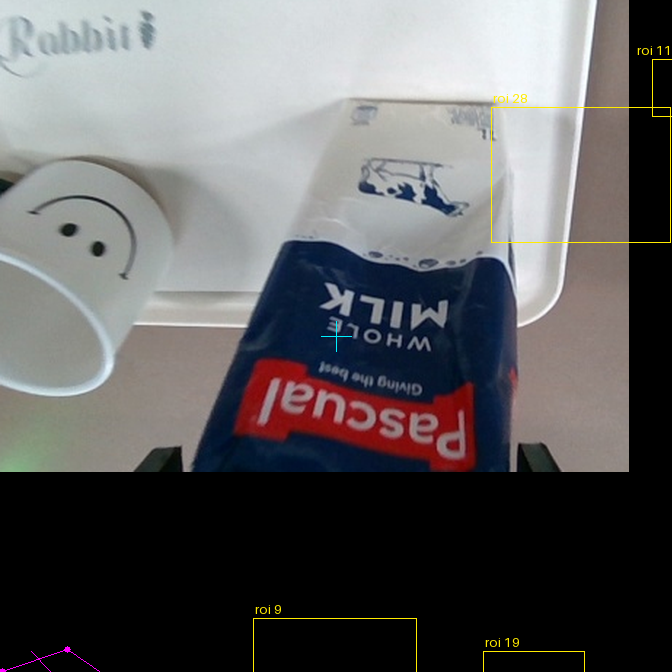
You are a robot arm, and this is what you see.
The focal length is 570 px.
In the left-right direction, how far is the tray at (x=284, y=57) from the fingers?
Close to 3.5 cm to the left.
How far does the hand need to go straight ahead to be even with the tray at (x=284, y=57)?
About 10.9 cm.
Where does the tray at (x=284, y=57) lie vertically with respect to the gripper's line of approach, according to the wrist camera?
Target offset 13.5 cm up.
